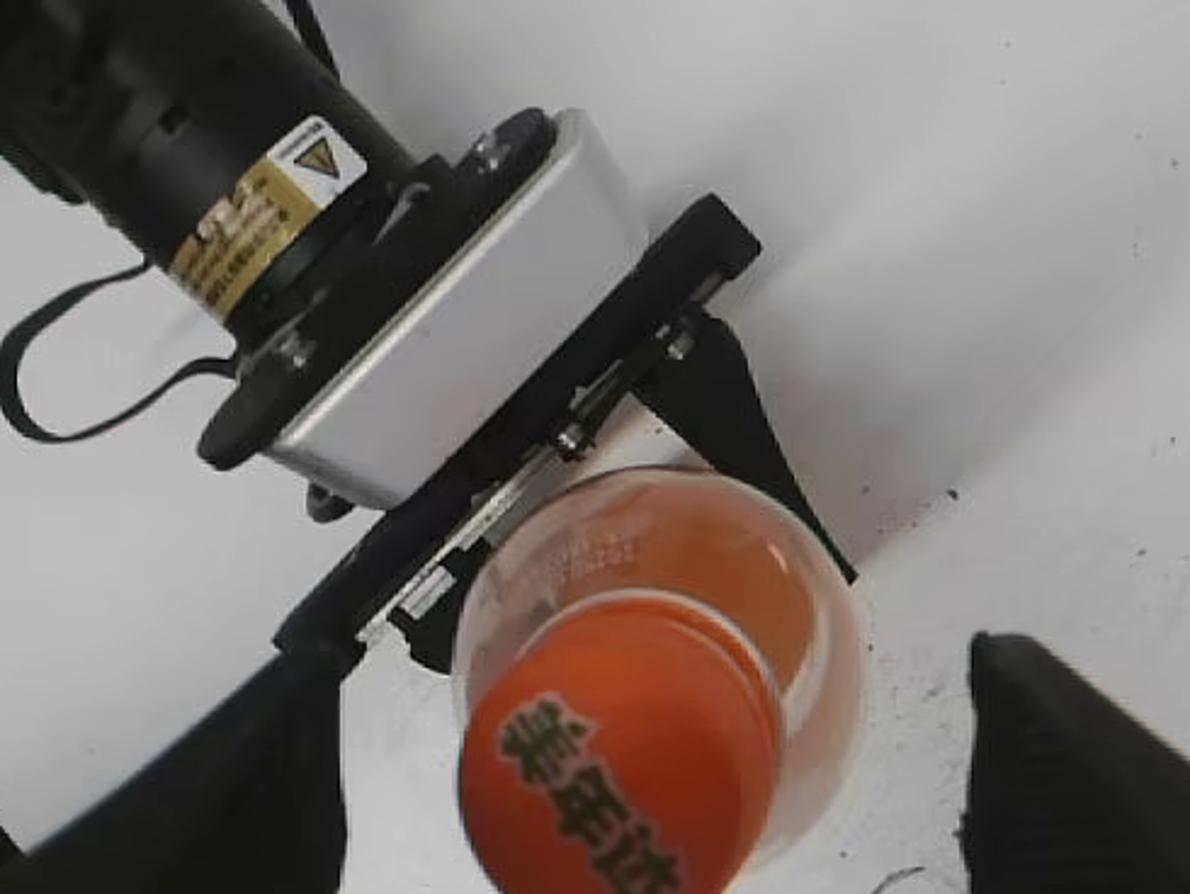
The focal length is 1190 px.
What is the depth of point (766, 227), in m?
0.348
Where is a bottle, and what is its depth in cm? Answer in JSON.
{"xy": [659, 654], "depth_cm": 11.7}
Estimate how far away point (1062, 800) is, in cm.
9.4
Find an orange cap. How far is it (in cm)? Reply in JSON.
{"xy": [622, 751], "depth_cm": 11.4}
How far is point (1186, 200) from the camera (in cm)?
34.0
